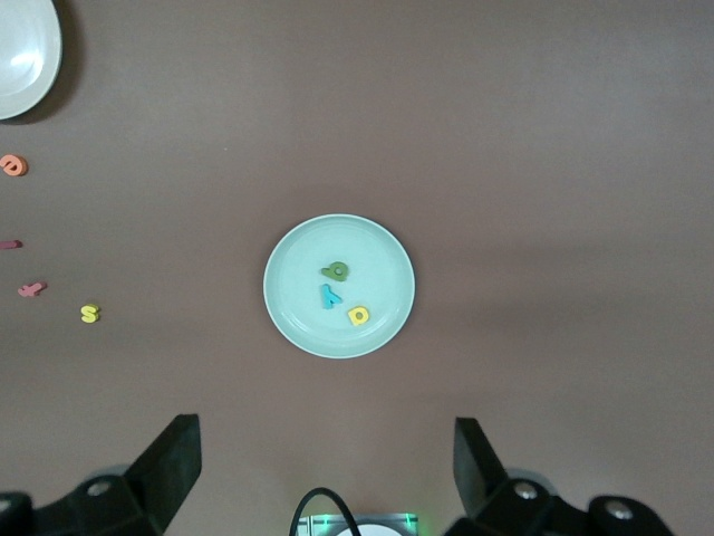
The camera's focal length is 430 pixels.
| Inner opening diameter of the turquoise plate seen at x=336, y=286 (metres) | 0.19 m |
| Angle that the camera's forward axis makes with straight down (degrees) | 14 degrees |
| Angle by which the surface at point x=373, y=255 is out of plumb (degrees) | 85 degrees |
